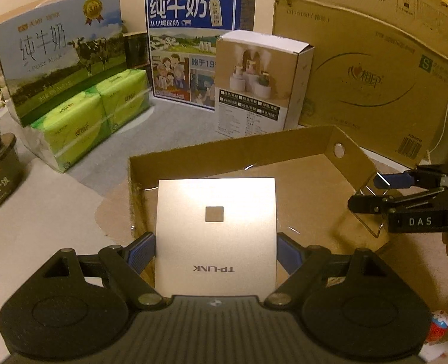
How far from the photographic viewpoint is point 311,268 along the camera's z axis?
0.078 meters

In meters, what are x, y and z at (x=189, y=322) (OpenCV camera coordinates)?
(-0.009, 0.038, 0.051)

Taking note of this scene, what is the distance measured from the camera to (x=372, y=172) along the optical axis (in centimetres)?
28.5

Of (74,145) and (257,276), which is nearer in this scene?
(257,276)

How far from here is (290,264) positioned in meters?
0.110

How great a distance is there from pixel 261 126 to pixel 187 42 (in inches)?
9.46

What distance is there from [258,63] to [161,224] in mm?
266

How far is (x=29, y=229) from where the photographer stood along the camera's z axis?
0.771ft

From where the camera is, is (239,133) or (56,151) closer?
(56,151)

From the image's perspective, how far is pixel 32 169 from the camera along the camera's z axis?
322 millimetres

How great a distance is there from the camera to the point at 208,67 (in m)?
0.414

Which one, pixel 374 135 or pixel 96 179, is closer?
pixel 96 179

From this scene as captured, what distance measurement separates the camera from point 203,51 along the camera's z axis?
389 millimetres

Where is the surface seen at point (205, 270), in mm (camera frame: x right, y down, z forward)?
(-11, 55, 131)

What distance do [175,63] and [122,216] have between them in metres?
0.350

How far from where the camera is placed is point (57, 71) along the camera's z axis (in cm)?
27.6

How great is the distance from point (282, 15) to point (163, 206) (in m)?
0.406

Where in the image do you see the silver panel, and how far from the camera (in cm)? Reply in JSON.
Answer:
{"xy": [215, 231], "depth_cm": 13.9}
